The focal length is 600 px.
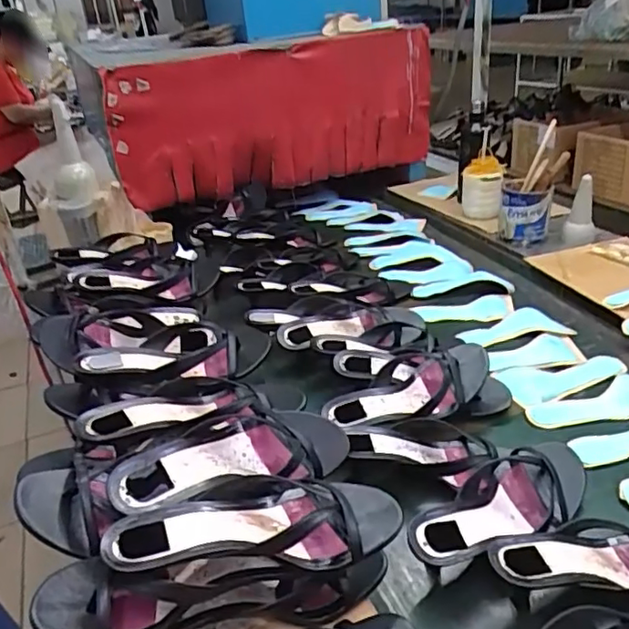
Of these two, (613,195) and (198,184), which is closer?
(198,184)

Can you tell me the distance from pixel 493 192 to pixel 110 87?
0.89 m

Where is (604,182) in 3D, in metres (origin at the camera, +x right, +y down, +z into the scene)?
(1.281, -0.581, 2.627)

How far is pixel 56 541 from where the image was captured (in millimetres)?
528

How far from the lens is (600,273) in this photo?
112.1 cm

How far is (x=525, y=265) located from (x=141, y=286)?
72.2cm

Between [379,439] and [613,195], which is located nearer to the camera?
[379,439]

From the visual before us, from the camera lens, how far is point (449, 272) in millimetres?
1196

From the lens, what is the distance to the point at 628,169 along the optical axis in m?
2.50

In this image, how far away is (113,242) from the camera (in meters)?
1.19

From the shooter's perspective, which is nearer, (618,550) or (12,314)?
(618,550)

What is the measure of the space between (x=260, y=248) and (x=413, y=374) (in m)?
0.62

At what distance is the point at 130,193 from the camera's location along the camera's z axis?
55.48 inches

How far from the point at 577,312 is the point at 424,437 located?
43.9 centimetres

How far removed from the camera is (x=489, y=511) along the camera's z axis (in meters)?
0.61

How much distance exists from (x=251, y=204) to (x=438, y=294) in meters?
0.64

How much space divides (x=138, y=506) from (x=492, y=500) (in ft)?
1.19

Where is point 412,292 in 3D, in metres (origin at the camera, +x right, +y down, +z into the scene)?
(0.189, -0.043, 1.150)

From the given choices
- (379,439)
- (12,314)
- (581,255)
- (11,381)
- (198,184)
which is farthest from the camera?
(11,381)

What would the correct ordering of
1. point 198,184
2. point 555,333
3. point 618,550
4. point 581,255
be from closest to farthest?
point 618,550
point 555,333
point 581,255
point 198,184

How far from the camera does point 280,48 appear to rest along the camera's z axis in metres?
1.44

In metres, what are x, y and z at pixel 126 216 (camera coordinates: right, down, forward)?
(-0.415, -0.216, 1.312)

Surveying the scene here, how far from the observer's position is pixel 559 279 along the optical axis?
1.07 m
